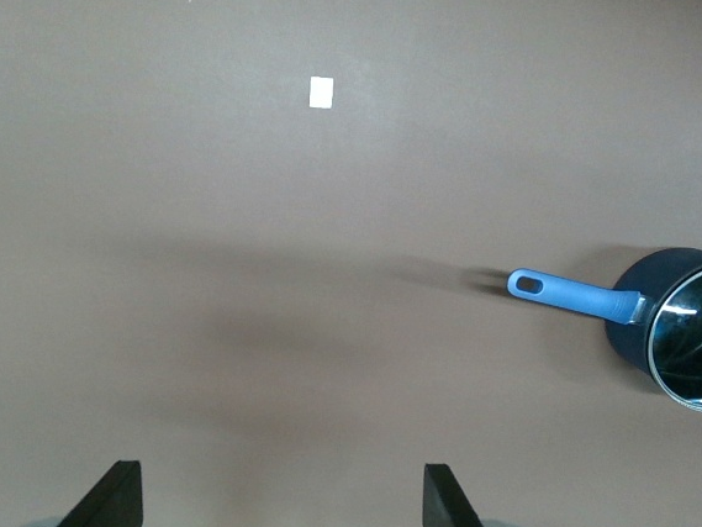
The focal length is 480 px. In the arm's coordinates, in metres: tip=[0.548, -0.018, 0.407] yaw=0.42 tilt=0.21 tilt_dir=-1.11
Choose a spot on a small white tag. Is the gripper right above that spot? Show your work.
Small white tag: pixel (321, 94)
Spot straight below the gripper: (301, 240)
Error right in the image ≈ 0.026 m
Error up in the image ≈ 0.158 m
Image right, in the arm's axes = (cos(yaw), sin(yaw)) = (cos(0.42), sin(0.42)) = (0.913, 0.408)
Image up, in the arm's axes = (-sin(yaw), cos(yaw)) = (-0.408, 0.913)
Move = error right · image right + error up · image up = 0.026 · (0.913, 0.408) + 0.158 · (-0.408, 0.913) = (-0.041, 0.155) m
Goal = tip + move = (0.548, -0.018) + (-0.041, 0.155) = (0.507, 0.137) m
Length of the move = √((-0.041)² + 0.155²) = 0.160 m
Lined up (within 0.02 m)? 0.160 ≥ 0.02, so no
